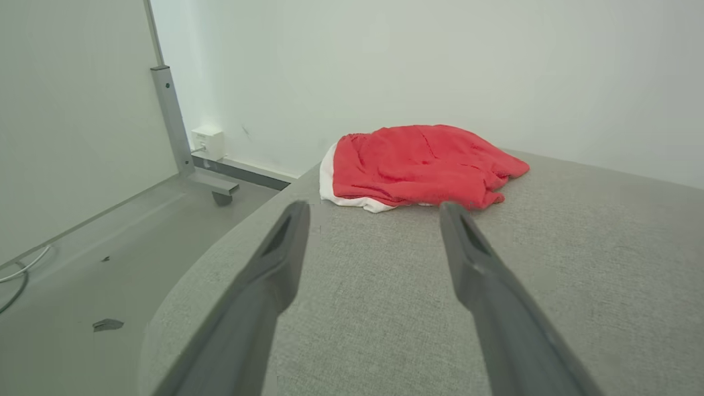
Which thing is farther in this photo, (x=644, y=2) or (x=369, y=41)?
(x=369, y=41)

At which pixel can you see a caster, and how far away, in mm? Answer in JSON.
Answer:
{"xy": [218, 188], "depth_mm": 964}

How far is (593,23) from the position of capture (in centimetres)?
53.1

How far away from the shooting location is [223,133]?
1.05 meters

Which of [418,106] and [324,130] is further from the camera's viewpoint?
[324,130]

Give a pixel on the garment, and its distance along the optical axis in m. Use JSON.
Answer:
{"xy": [417, 164], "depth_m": 0.404}

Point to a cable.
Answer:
(6, 278)

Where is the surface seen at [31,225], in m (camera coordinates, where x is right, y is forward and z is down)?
(-0.688, 0.695, 0.059)

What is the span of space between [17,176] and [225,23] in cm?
58.4

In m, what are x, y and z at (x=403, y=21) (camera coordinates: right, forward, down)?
(0.109, 0.666, -0.373)

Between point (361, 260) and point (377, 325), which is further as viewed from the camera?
point (361, 260)

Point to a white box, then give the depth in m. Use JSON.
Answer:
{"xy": [207, 141], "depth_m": 1.046}

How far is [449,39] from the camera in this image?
64.4 centimetres

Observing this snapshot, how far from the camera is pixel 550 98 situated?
0.61 meters

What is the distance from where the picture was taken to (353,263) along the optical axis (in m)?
0.30

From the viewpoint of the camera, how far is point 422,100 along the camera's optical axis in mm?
726

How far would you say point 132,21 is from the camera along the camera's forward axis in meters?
0.77

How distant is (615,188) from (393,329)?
34.6cm

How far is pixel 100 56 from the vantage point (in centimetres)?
72.8

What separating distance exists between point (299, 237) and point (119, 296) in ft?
2.75

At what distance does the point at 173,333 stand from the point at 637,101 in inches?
30.41
